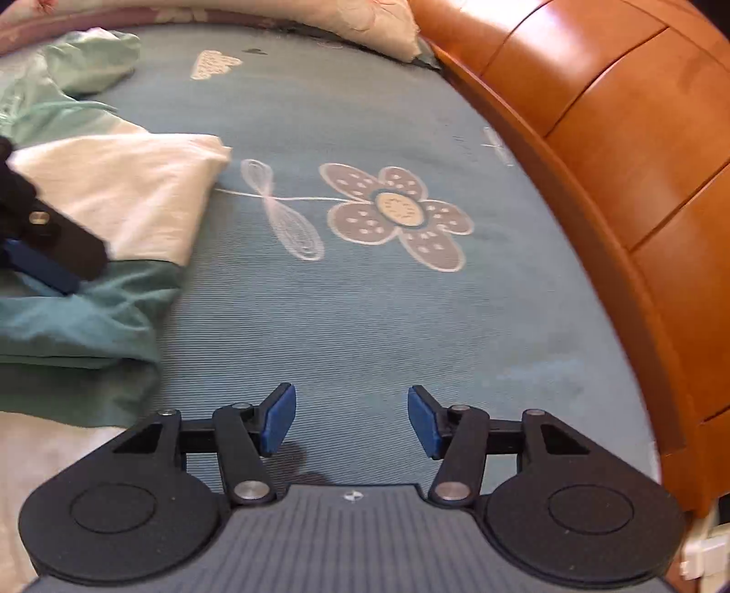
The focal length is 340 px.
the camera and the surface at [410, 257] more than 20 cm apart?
yes
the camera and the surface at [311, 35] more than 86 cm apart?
no
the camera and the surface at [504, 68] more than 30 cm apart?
yes
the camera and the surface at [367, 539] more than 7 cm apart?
no
